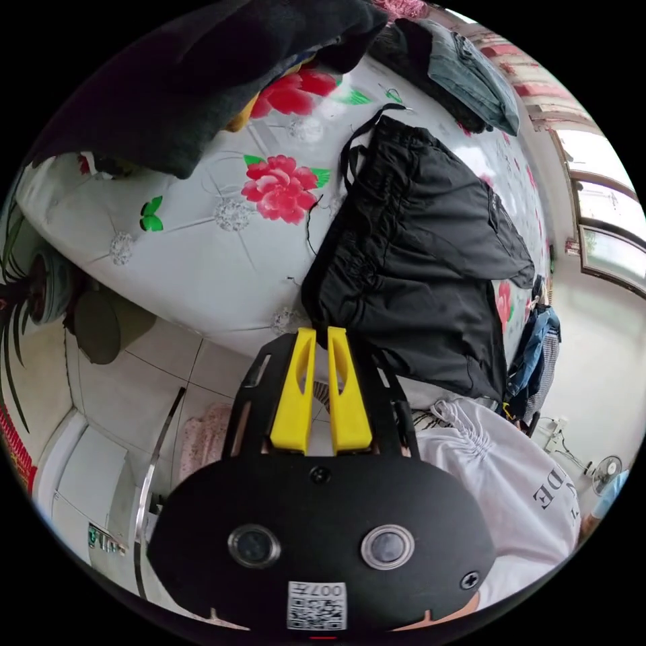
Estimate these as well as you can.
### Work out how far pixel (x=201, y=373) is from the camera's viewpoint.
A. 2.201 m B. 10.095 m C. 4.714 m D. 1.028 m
D

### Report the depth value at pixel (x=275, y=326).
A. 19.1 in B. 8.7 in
B

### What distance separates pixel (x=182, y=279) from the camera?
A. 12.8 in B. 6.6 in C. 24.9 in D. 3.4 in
B

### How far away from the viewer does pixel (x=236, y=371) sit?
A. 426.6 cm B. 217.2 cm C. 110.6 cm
C

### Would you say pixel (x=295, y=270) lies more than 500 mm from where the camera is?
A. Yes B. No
B

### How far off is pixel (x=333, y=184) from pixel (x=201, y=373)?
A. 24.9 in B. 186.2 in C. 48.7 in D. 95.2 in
C

